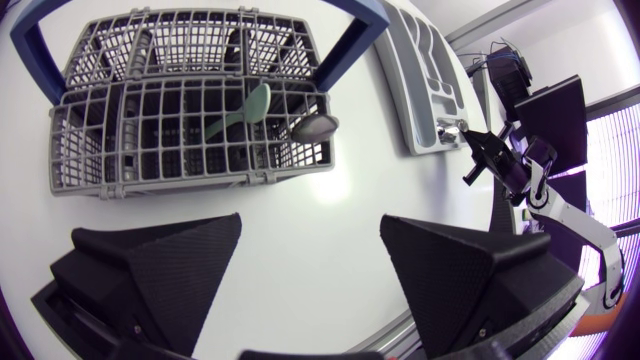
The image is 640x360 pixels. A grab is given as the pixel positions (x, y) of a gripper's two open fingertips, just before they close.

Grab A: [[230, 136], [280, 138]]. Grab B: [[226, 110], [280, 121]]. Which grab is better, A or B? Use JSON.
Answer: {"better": "B", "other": "misses"}

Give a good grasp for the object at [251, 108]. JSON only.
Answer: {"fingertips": [[237, 79], [277, 136]]}

